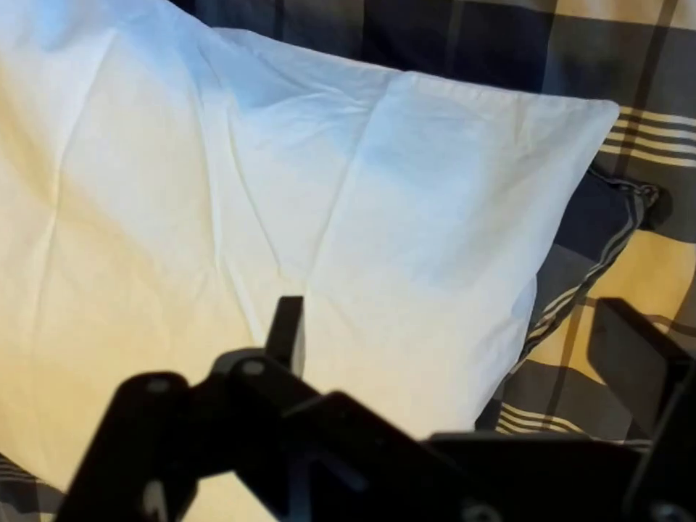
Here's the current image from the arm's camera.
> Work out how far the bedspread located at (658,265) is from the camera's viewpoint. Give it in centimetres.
46.7
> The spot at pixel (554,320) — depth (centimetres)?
44.9
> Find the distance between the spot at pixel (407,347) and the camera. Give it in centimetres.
34.4
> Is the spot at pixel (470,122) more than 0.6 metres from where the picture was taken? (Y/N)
N
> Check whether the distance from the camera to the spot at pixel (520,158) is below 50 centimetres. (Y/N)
Y
